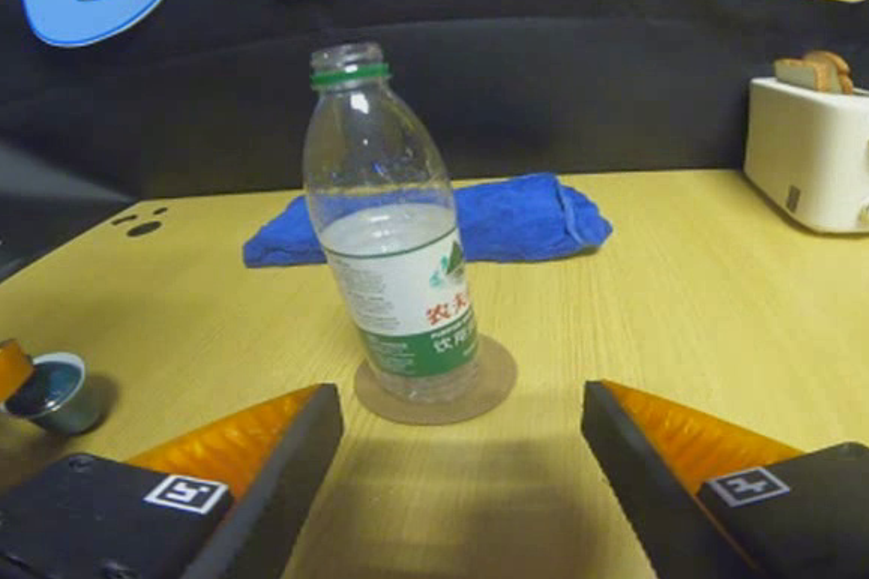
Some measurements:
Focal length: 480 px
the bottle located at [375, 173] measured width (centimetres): 6.3
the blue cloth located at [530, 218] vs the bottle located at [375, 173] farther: blue cloth
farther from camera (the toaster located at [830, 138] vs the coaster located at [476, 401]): toaster
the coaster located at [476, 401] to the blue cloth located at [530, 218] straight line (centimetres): 23.3
